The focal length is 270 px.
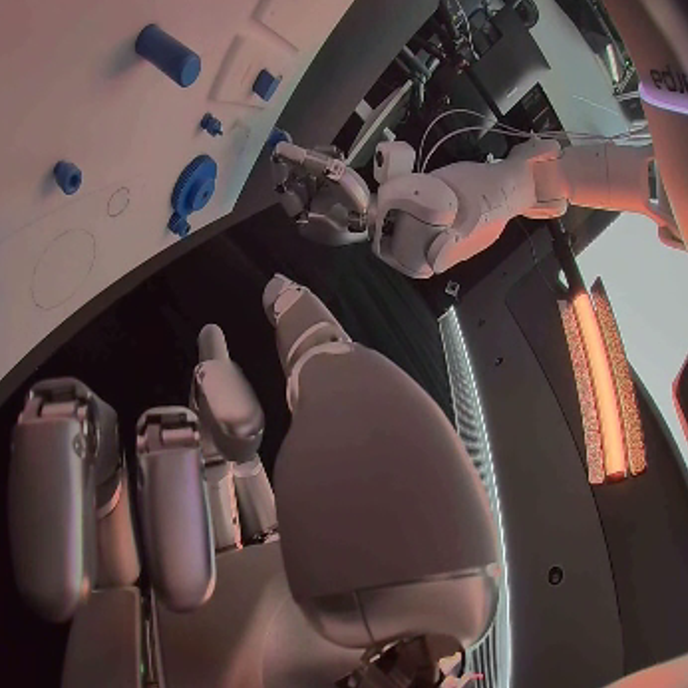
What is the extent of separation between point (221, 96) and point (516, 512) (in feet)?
5.255

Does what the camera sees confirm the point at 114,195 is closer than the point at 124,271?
Yes

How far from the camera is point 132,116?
0.387ft

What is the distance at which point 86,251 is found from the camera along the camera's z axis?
14.5 cm

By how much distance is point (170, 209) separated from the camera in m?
0.235

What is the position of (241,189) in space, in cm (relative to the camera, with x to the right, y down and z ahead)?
(-15.6, -20.5, 39.0)

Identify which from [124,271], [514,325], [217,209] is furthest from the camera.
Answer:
[514,325]

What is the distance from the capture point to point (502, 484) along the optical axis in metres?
1.296

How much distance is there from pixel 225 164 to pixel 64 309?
226 mm

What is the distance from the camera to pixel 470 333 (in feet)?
7.893

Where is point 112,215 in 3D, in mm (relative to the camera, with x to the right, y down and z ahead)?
(-179, -92, 155)

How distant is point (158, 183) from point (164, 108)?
0.219 ft

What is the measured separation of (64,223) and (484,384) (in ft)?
7.153

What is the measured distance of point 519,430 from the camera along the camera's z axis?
1.422 m

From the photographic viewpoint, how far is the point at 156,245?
0.248m

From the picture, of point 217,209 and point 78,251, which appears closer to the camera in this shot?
point 78,251

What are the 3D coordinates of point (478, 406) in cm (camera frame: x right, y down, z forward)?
(96.3, 32.6, 179.3)

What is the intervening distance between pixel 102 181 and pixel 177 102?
75mm

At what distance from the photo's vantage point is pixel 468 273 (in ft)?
9.157

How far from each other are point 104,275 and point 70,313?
4.4 centimetres

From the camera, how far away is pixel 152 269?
27.6 cm

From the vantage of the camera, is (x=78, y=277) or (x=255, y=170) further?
(x=255, y=170)

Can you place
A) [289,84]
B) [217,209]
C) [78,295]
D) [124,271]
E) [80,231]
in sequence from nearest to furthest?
[80,231] < [78,295] < [124,271] < [289,84] < [217,209]
